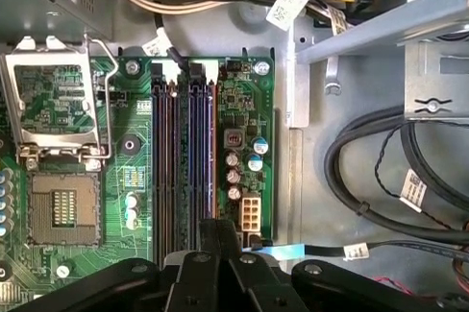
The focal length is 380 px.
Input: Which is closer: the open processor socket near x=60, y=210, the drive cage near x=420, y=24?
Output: The drive cage
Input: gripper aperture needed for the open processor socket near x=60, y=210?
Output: ~4.0 centimetres
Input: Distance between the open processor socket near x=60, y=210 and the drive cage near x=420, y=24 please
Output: ~19.5 centimetres
